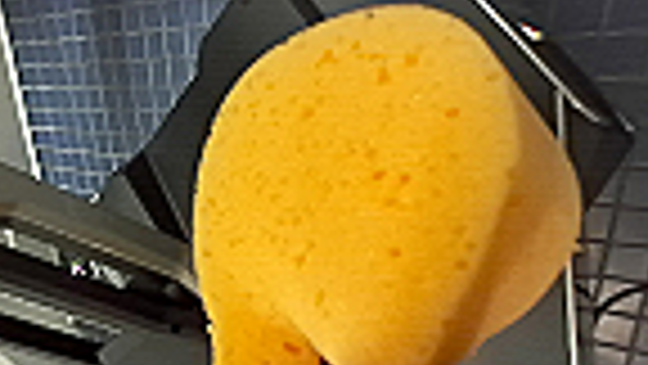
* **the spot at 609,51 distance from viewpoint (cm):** 49.3
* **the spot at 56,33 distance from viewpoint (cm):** 87.0
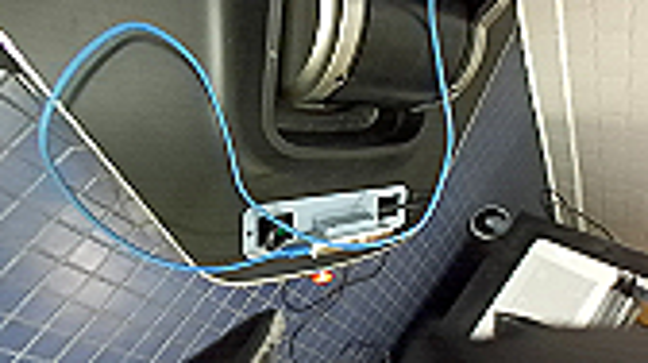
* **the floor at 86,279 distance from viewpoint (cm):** 56.9
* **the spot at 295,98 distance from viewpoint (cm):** 27.4
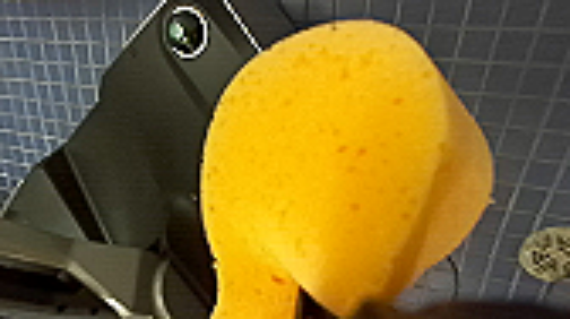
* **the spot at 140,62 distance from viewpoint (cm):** 37.7
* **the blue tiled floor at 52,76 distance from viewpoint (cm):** 78.3
